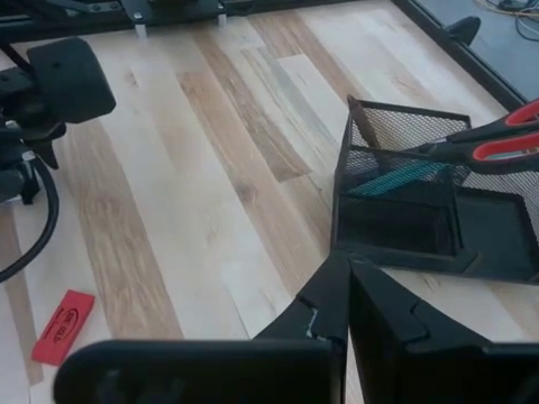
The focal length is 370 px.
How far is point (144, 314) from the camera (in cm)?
27.7
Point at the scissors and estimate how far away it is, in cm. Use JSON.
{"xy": [527, 141], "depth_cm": 22.2}
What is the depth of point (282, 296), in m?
0.30
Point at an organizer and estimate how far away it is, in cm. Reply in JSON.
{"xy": [444, 219], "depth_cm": 34.5}
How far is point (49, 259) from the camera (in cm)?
28.6
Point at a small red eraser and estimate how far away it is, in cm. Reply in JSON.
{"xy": [53, 347], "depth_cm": 24.8}
